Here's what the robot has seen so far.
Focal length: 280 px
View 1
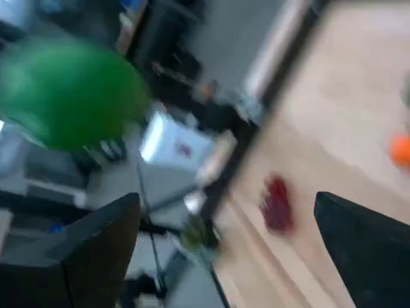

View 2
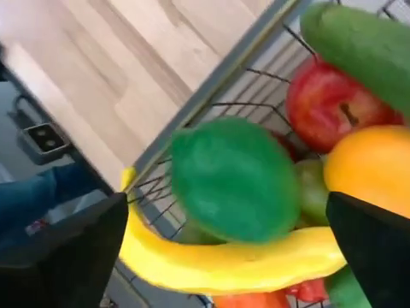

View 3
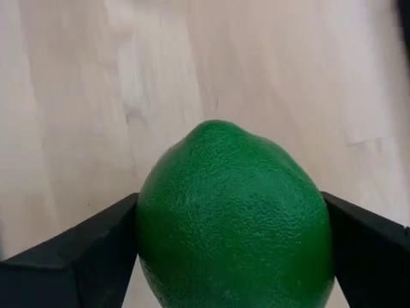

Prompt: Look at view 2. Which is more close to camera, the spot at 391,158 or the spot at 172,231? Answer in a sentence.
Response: I'd say the spot at 391,158.

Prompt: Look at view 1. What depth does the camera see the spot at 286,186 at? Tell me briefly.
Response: Around 607 millimetres.

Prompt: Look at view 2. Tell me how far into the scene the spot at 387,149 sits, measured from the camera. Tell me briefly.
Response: 146 millimetres or so.

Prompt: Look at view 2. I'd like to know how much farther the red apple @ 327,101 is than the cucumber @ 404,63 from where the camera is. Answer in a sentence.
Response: The gap is 53 millimetres.

